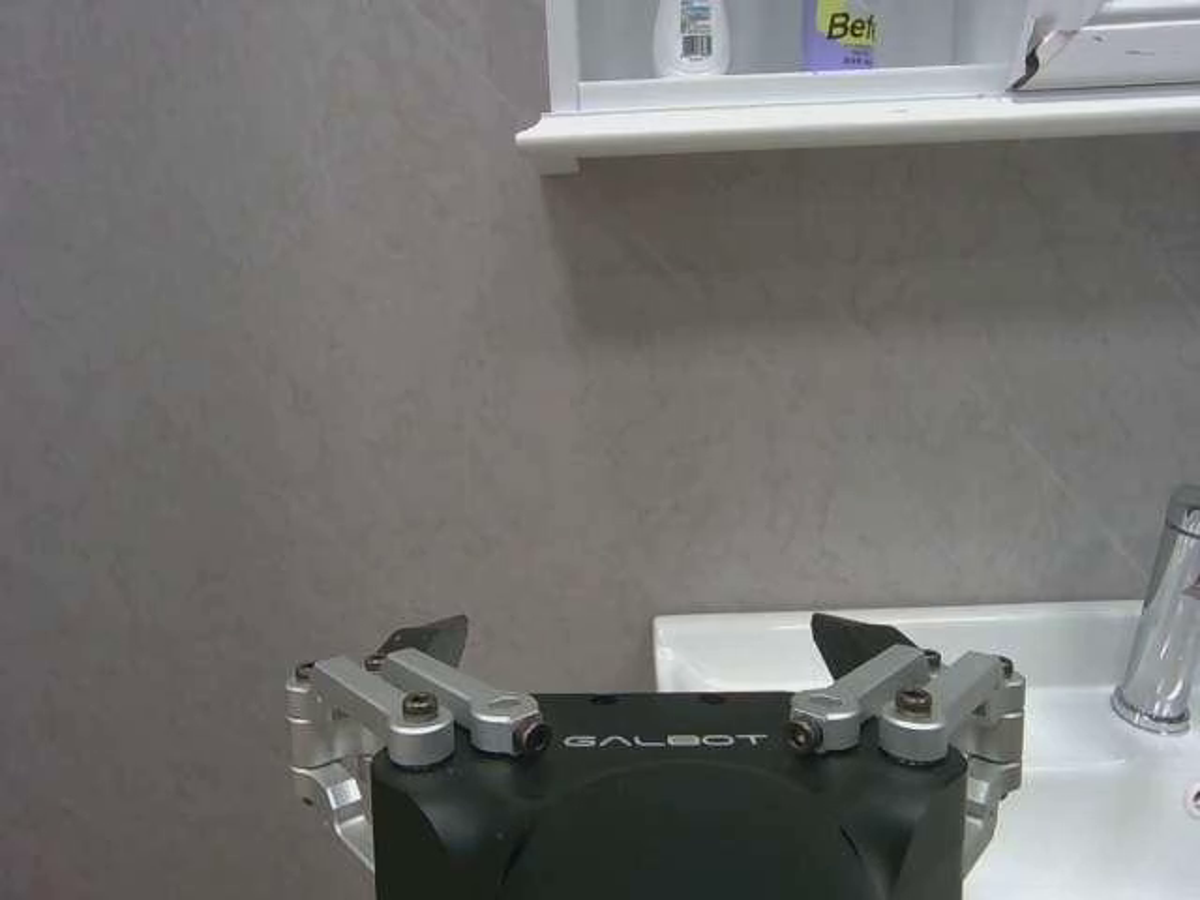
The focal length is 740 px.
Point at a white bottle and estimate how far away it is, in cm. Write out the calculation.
Pixel: (694, 27)
Edge pixels: (655, 38), (728, 38)
Span in pixels = 728 - 655 = 73 px
Physical span ≈ 4.6 cm
Distance from the camera = focal length · physical span / span in pixels = 740 · 4.6 / 73 = 46.6 cm
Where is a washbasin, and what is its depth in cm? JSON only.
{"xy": [1101, 824], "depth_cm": 53.6}
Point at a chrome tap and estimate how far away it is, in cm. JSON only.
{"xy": [1152, 698], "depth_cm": 56.9}
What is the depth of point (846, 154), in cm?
51.7
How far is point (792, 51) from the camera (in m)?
0.524
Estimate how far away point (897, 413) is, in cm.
59.0
